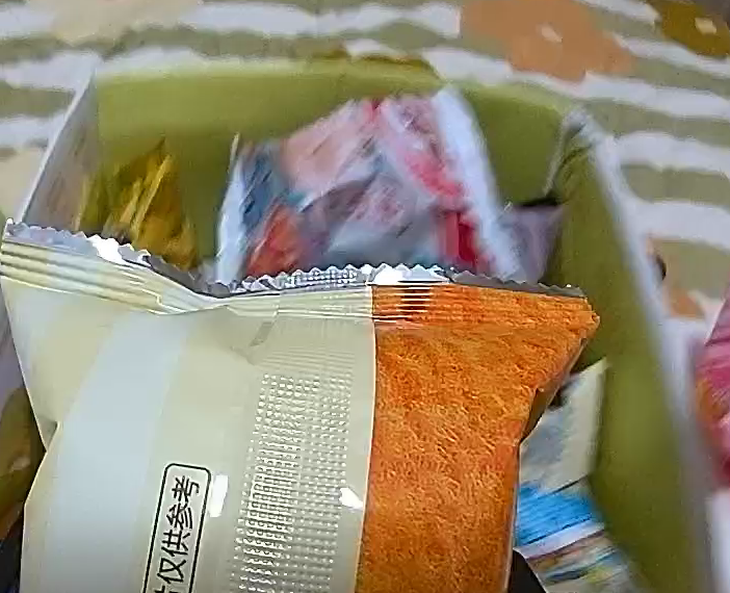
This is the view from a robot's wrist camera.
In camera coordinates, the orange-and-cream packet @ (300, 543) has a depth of 7.3 cm.
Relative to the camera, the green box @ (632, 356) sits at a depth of 24.8 cm.
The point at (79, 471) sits 7.6 cm from the camera.
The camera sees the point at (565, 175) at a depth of 31.6 cm.
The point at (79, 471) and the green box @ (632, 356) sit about 22.7 cm from each other.
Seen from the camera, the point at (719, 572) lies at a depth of 17.5 cm.
